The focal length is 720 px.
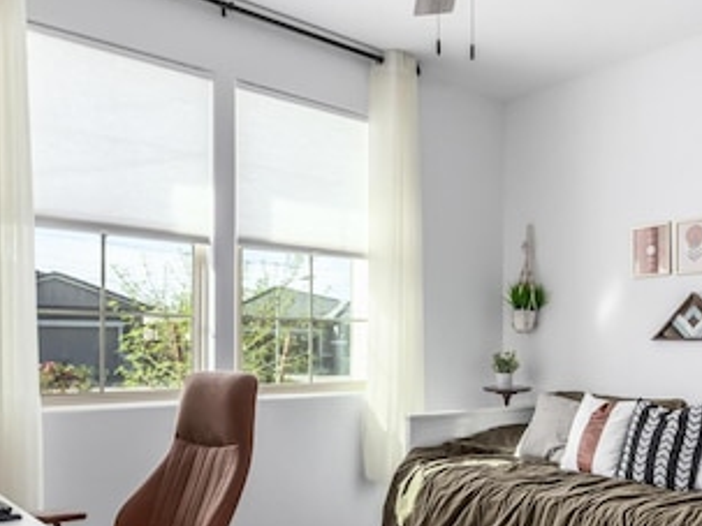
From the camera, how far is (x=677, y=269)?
11.7ft

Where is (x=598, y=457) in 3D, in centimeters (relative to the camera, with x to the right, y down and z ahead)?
(118, 92, 321)

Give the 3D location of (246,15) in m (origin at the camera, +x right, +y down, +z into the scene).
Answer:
(-0.46, -1.17, 3.74)

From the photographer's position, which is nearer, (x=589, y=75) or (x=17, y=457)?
(x=17, y=457)

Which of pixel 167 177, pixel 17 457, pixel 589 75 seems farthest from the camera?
pixel 589 75

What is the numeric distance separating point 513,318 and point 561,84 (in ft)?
4.79

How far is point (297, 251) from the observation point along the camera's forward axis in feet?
12.7

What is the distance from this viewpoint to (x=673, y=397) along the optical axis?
11.6ft

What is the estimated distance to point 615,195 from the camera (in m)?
3.96

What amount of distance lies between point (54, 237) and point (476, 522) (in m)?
2.15

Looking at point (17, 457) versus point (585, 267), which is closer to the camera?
point (17, 457)

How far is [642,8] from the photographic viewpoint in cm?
336

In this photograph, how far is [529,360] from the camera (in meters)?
4.40

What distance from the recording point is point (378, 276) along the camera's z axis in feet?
13.1

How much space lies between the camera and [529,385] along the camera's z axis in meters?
4.31

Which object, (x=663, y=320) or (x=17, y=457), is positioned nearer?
(x=17, y=457)

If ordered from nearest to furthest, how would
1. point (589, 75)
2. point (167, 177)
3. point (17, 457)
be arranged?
point (17, 457), point (167, 177), point (589, 75)

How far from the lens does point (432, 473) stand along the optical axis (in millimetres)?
3425

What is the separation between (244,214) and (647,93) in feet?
7.34

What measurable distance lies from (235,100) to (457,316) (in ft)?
5.74

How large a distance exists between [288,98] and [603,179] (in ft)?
5.86

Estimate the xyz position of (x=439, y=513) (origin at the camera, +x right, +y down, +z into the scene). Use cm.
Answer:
(41, 117, 325)

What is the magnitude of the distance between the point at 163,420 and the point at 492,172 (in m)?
2.52
